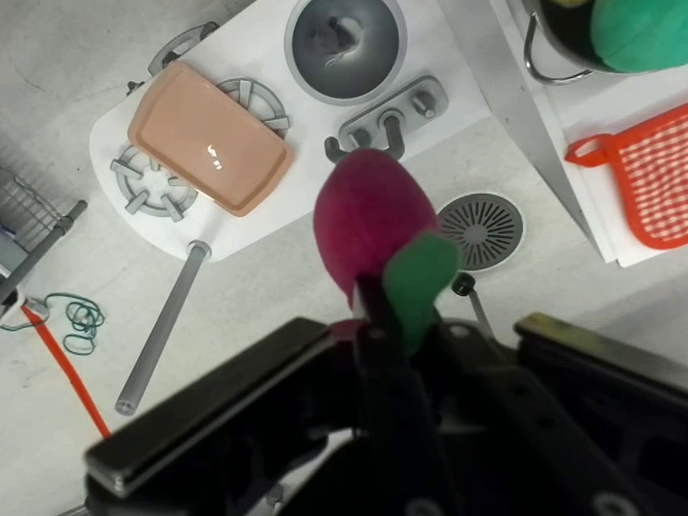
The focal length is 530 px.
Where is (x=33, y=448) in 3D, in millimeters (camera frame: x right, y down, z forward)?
(-1141, 700, 1844)

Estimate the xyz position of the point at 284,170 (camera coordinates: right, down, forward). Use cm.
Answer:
(-8.9, -12.9, 77.4)

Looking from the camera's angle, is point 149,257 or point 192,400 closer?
point 192,400

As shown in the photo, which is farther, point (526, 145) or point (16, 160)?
point (16, 160)

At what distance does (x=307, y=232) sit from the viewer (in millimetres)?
1363

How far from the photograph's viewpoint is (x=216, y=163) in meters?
0.77

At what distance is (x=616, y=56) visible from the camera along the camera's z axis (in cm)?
29.0

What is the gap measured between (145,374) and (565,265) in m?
1.10

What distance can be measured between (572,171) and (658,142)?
54 mm

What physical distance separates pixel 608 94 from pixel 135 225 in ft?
2.36

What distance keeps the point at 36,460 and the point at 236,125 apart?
5.880 feet

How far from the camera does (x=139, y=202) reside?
2.693 feet

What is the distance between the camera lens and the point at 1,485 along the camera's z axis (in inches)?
77.43

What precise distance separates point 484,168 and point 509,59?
889mm

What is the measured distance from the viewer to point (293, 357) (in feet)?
0.37

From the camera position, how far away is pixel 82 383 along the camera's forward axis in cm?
167.6

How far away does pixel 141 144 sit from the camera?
29.42 inches

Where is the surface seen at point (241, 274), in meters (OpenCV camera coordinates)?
(-0.287, 0.045, 1.445)

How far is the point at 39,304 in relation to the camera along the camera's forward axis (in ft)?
4.93

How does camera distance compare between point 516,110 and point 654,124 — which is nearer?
point 654,124

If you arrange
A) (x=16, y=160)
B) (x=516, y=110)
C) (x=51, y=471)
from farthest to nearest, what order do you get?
(x=51, y=471)
(x=16, y=160)
(x=516, y=110)

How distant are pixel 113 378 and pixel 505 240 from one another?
1.27 metres

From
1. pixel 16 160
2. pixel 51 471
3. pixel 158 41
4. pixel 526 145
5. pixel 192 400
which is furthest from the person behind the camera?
pixel 51 471
